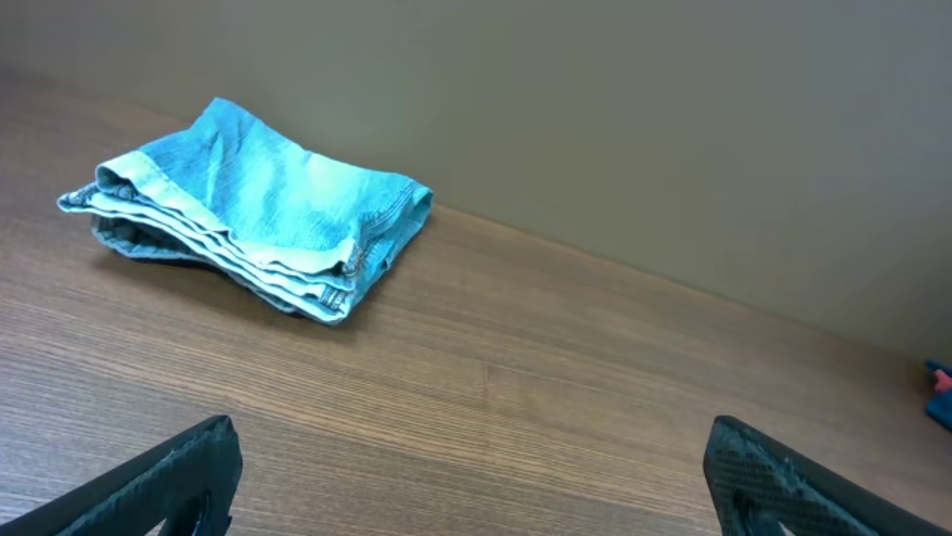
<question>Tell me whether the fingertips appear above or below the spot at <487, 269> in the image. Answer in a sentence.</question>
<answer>In the image, the fingertips are below the spot at <487, 269>.</answer>
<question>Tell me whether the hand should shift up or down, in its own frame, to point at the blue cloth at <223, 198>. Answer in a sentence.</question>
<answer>It's down.</answer>
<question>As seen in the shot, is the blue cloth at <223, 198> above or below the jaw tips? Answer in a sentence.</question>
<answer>In the shot, the blue cloth at <223, 198> is above the jaw tips.</answer>
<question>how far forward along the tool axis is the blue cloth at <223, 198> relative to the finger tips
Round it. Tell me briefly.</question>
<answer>0.31 m or so.</answer>
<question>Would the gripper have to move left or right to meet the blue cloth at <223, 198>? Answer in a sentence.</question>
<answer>For the blue cloth at <223, 198>, it's left.</answer>
